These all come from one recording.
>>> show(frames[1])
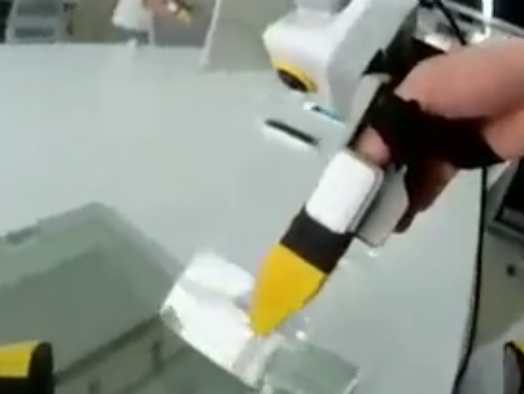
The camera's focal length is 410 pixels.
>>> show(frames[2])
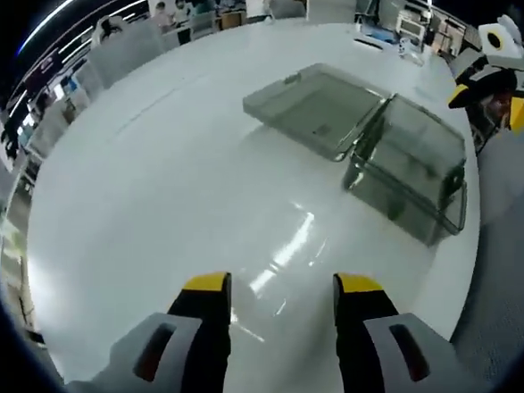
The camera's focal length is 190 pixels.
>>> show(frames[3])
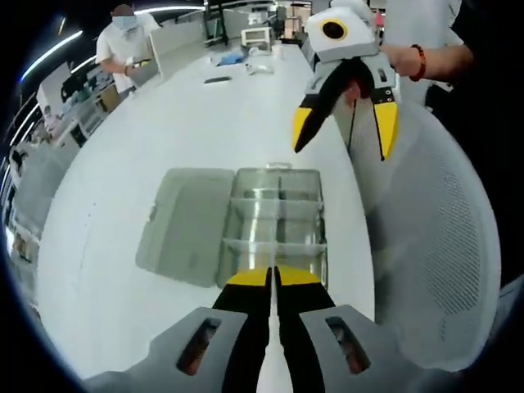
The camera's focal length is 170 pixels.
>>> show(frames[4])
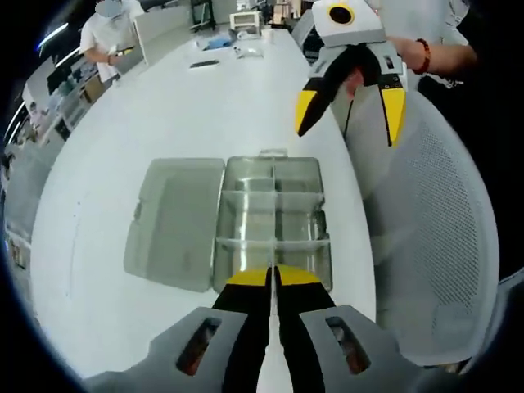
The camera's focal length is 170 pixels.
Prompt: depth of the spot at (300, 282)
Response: 3.3in

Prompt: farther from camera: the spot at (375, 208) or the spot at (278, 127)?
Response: the spot at (278, 127)

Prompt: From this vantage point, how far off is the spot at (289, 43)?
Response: 27.0in

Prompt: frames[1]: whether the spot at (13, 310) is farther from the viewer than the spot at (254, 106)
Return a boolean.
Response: false

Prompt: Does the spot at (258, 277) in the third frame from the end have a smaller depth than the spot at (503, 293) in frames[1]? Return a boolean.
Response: true

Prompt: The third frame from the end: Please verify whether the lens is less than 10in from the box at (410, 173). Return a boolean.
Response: true

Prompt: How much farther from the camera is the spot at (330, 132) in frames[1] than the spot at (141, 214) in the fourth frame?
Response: 28.4in

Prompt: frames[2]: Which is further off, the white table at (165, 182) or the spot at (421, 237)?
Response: the white table at (165, 182)

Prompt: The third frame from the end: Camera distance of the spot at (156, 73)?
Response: 17.5in

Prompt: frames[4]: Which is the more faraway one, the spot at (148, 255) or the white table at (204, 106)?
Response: the white table at (204, 106)

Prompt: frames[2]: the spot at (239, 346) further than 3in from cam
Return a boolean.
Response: true

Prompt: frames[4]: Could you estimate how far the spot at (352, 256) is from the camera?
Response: 7.9in

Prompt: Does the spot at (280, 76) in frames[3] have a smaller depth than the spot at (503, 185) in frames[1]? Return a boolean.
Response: true

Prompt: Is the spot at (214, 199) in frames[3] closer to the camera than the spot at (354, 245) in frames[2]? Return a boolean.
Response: false

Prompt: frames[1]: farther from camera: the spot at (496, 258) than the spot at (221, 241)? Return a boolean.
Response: true

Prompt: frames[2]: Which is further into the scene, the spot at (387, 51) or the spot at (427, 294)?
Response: the spot at (387, 51)

